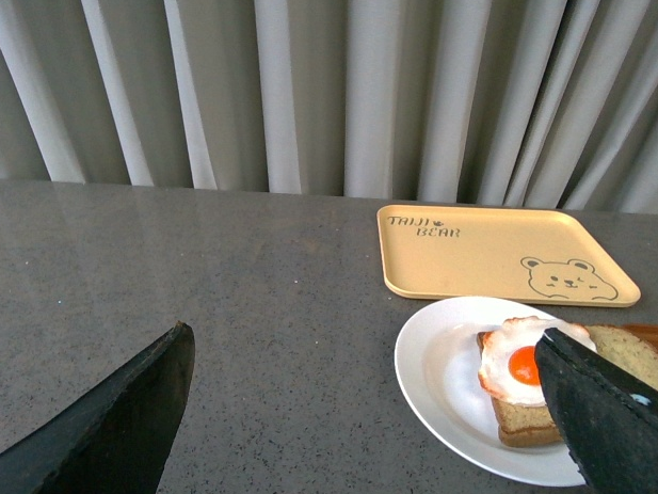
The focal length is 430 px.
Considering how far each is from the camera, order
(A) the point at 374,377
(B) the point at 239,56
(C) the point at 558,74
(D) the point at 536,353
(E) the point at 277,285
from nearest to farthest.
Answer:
(D) the point at 536,353
(A) the point at 374,377
(E) the point at 277,285
(C) the point at 558,74
(B) the point at 239,56

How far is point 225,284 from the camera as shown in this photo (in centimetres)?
52.1

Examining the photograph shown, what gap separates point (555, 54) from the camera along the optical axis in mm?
575

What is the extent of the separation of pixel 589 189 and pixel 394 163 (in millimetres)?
316

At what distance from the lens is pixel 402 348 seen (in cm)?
39.3

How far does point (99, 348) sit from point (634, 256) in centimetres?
67.8

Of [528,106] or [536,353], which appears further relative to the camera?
[528,106]

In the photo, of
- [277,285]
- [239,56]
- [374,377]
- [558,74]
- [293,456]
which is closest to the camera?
[293,456]

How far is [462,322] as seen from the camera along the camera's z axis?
43.7 centimetres

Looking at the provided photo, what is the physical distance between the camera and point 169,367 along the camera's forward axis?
0.09 meters

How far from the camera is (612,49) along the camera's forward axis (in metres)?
0.55

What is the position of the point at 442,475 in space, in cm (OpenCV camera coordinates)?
(8.5, 17.3, 31.9)

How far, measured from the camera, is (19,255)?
0.57 metres

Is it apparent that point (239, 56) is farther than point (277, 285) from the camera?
Yes

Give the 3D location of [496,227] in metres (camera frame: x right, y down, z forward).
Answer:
(0.252, -0.029, 0.643)

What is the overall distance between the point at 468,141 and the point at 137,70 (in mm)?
526

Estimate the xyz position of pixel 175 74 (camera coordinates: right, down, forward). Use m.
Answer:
(-0.238, -0.268, 0.654)

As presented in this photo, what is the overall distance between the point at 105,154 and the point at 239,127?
270 millimetres

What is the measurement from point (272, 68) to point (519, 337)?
1.554ft

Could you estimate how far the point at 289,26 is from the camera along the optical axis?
56.2 cm

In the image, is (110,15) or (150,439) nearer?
(150,439)

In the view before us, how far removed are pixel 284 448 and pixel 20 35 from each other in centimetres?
68.6

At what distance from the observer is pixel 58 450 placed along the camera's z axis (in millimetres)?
61
